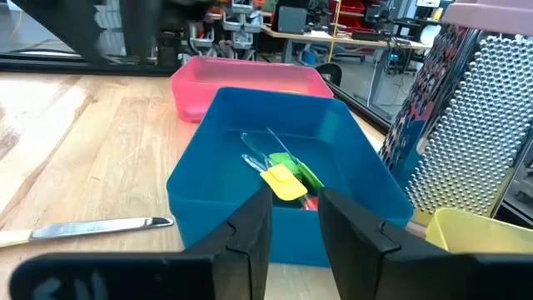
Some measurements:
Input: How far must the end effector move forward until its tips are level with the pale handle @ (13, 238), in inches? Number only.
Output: 3.1
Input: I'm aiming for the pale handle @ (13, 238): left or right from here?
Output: left
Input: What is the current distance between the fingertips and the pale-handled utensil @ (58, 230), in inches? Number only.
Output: 8.8
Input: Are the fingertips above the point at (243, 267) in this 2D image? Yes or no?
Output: Yes
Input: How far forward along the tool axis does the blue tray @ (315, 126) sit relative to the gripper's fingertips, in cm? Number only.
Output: 32.1
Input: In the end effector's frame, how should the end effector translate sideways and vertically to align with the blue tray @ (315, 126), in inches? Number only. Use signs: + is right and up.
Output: (+2.5, -2.3)
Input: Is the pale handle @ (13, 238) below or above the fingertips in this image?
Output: Below
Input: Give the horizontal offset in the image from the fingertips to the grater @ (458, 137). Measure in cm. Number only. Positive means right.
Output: +14.5
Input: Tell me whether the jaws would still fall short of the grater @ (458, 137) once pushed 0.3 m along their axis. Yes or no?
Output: No
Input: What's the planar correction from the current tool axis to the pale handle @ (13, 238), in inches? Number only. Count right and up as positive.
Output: (-8.4, -3.3)
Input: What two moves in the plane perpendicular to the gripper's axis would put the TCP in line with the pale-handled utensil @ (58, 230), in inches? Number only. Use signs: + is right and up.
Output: (-7.3, -3.4)
